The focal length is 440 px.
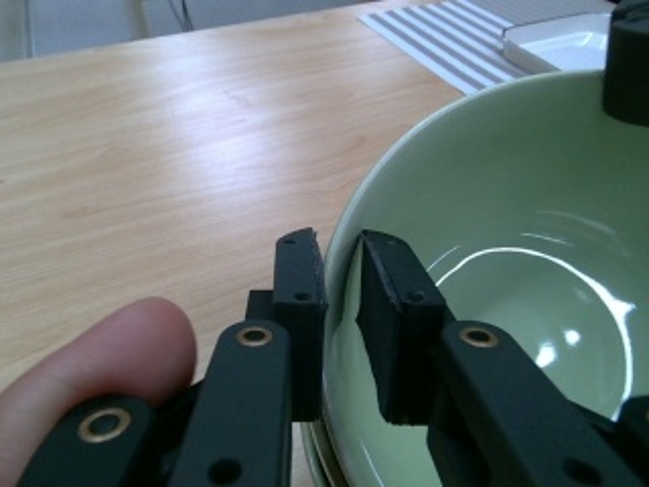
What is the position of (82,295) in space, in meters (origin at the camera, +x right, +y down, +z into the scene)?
(-0.128, 0.027, 0.226)

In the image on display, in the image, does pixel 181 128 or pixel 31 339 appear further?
pixel 181 128

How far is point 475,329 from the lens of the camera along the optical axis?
0.242 ft

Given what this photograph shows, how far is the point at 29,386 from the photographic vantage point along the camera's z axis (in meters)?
0.058

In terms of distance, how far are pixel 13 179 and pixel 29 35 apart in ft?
7.058

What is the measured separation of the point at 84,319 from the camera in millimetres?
216

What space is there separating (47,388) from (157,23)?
1989 millimetres

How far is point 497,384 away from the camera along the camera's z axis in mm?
61

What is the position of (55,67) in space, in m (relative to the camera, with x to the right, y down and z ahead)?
(-0.249, -0.163, 0.392)

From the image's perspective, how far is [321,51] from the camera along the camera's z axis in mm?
433

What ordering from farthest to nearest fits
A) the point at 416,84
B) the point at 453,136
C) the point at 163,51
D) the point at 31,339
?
the point at 163,51, the point at 416,84, the point at 31,339, the point at 453,136

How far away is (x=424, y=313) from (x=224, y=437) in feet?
0.131

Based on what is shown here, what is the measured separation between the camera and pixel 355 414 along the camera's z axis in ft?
0.345

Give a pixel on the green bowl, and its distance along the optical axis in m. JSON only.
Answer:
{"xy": [540, 305], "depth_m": 0.170}

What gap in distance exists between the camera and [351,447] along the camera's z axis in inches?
3.55

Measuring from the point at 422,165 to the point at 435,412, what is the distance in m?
0.082

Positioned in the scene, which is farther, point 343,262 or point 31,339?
point 31,339

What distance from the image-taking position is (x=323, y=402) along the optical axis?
0.283 ft

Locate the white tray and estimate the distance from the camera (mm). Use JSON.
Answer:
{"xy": [558, 47], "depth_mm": 457}
